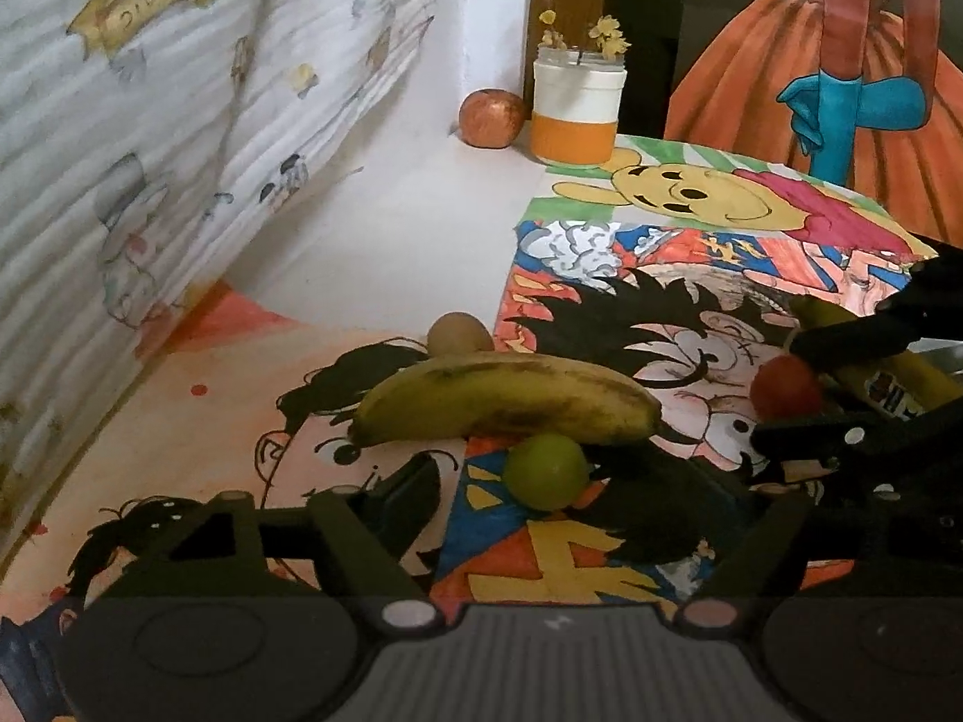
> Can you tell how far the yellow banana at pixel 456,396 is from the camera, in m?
Around 0.169 meters.
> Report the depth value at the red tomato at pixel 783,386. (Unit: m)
Around 0.194 meters.
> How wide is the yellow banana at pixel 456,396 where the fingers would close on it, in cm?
Around 2.9 centimeters.
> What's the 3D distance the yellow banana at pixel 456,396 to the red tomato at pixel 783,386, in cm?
Around 12.7 centimeters.
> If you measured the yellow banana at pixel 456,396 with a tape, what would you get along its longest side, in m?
Around 0.099 meters.
